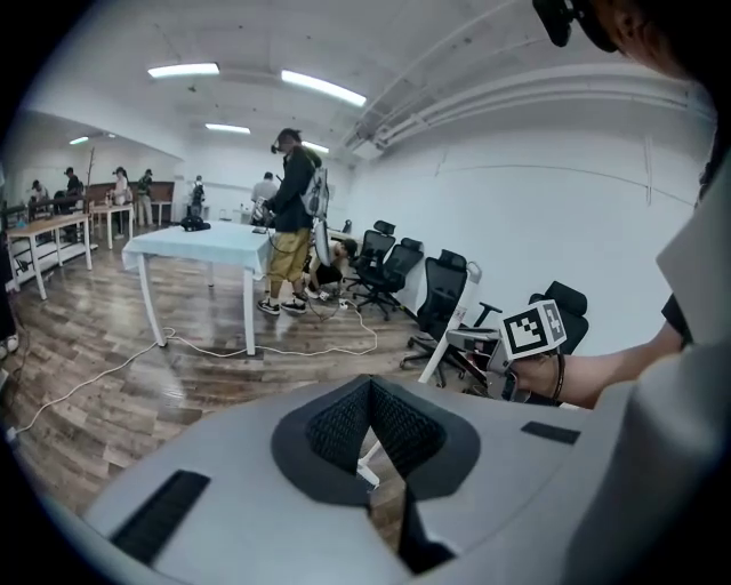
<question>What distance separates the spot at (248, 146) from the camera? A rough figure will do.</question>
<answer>The camera is 3.6 m from the spot at (248, 146).</answer>
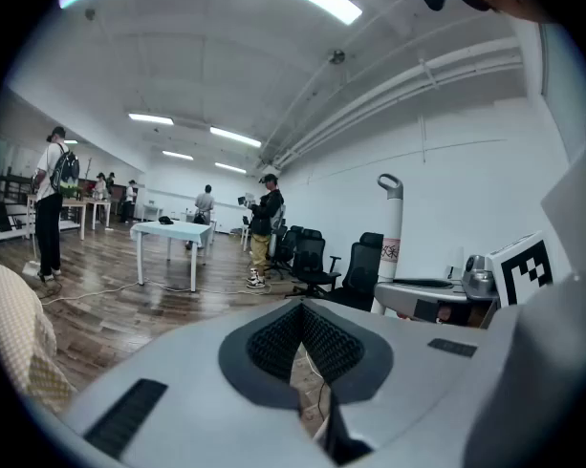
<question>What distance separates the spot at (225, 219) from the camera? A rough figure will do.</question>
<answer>The camera is 6.2 m from the spot at (225, 219).</answer>
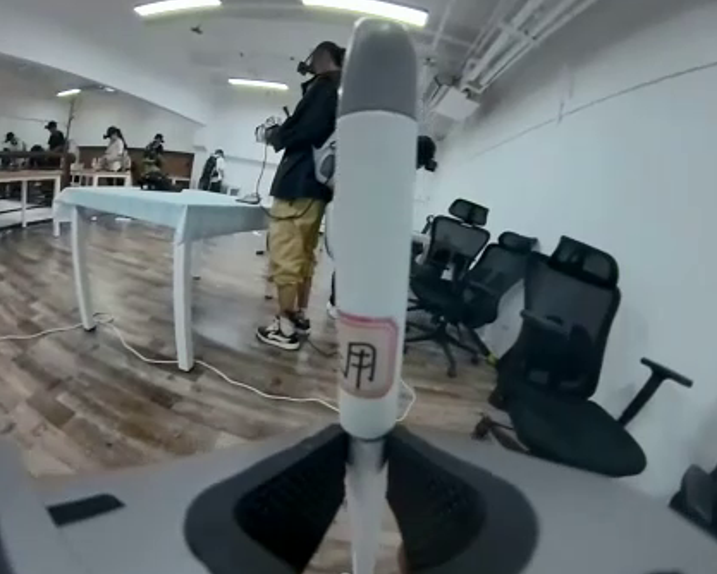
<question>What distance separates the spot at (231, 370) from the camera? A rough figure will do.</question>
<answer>The camera is 1.2 m from the spot at (231, 370).</answer>
